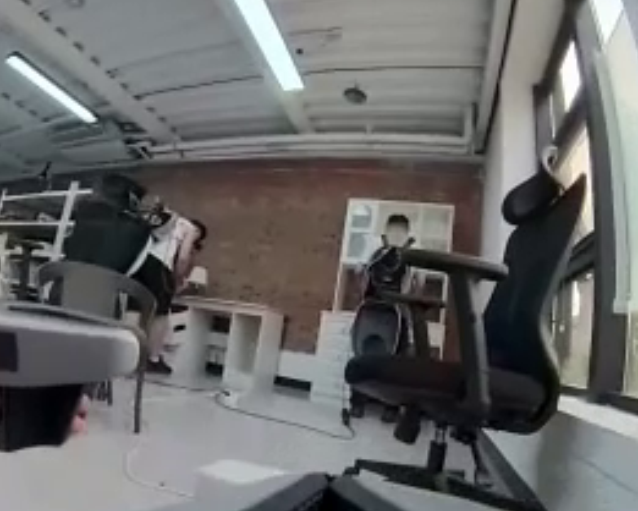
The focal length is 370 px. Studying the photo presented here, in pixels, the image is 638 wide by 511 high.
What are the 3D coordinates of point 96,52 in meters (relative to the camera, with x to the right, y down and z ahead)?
(-2.605, -2.424, 3.786)

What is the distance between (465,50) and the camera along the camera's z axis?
108.06 inches

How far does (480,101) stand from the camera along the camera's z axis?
3.228m

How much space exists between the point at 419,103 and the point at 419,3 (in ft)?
4.144

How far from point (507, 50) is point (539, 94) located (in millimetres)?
516

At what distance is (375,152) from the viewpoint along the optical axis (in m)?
3.901

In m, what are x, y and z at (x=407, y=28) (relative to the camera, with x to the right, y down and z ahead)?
(0.688, -1.852, 2.736)

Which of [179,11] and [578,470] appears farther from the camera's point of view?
[179,11]

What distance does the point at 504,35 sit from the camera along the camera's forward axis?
2433mm

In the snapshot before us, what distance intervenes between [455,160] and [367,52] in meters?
1.371

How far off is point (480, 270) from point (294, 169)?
3.604m

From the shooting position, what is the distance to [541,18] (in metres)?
2.142

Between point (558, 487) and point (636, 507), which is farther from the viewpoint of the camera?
point (558, 487)

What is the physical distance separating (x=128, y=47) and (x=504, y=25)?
12.243 feet

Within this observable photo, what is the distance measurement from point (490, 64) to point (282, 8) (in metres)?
1.783

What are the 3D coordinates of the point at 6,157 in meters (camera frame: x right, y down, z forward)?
(-5.003, -1.670, 4.941)

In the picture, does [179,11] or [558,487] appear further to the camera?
[179,11]

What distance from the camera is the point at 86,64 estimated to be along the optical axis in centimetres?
366.1

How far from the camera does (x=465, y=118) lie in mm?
3503

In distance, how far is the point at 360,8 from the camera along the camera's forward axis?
2670mm

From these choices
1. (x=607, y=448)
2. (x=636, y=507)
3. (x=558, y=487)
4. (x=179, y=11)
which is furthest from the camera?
(x=179, y=11)

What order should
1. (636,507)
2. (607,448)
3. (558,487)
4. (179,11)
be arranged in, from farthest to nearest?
(179,11) > (558,487) > (607,448) > (636,507)

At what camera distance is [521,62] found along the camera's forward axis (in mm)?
2604
